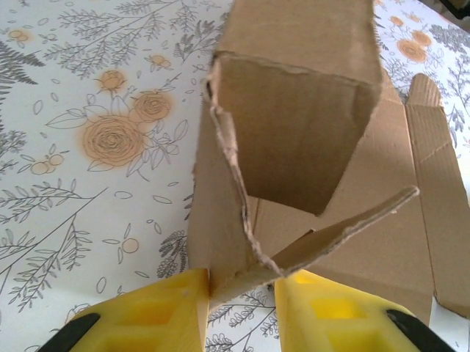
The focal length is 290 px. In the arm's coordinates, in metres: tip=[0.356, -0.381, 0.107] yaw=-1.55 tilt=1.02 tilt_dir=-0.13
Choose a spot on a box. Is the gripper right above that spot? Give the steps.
Box: at (294, 125)
Spot straight below the gripper: (208, 310)
Offset right in the image ≈ 0.003 m
Offset up in the image ≈ 0.028 m
Image right, in the arm's axes = (cos(yaw), sin(yaw)) = (cos(-1.55), sin(-1.55)) = (0.021, -1.000)
Image up, in the arm's axes = (-sin(yaw), cos(yaw)) = (1.000, 0.021)
Move = offset right * image right + offset up * image up = 0.003 * (0.021, -1.000) + 0.028 * (1.000, 0.021) = (0.028, -0.002) m
Target = tip + move = (0.356, -0.381) + (0.028, -0.002) = (0.384, -0.383) m
Distance to move = sqrt(0.028^2 + (-0.002)^2) = 0.028 m
Lined up (within 0.02 m)? 0.028 >= 0.02, so no
